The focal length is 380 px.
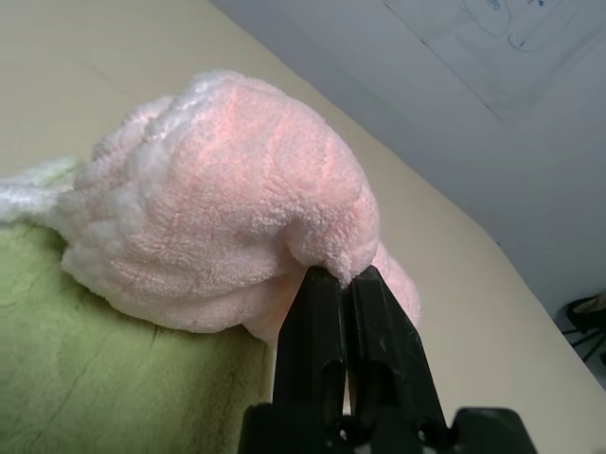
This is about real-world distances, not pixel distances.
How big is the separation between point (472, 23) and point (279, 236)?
3.806 feet

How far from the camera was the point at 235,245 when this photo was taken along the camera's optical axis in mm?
110

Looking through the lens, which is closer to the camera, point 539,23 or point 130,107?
point 130,107

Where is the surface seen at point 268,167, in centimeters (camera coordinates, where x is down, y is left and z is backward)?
(-1.7, 0.9, -10.1)

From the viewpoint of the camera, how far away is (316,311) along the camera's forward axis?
0.295 feet

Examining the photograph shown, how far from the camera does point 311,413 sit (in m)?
0.062

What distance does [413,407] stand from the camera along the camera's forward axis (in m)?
0.069

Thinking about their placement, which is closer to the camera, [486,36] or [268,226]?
[268,226]

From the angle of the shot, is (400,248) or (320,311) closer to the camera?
(320,311)

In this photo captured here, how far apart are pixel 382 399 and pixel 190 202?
6.7cm

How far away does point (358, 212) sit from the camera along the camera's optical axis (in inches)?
4.28

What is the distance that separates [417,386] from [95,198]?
0.100 meters

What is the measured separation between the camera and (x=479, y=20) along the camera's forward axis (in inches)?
39.53

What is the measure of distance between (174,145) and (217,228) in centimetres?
2.5

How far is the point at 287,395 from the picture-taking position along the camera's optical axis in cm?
7.4

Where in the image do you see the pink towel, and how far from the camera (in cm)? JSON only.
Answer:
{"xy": [228, 218], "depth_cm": 10.3}

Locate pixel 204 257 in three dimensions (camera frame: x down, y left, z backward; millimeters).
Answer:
(8, 29, -109)

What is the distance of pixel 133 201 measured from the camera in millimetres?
102
